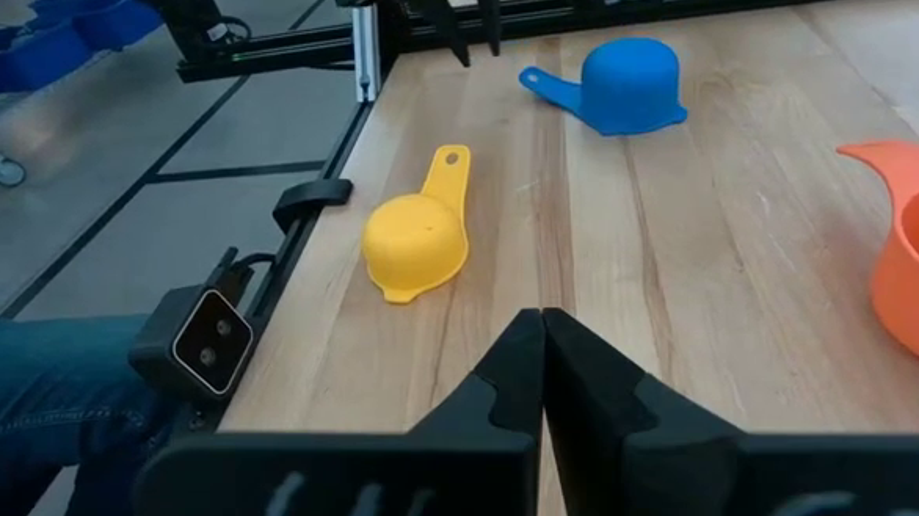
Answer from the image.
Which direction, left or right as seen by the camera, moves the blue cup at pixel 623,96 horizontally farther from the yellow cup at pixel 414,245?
right

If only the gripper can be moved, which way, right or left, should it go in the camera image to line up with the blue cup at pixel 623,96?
right

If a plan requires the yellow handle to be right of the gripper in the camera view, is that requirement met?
no

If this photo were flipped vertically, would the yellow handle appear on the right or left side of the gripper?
left

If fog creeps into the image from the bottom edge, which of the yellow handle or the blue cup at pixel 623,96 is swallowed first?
the yellow handle

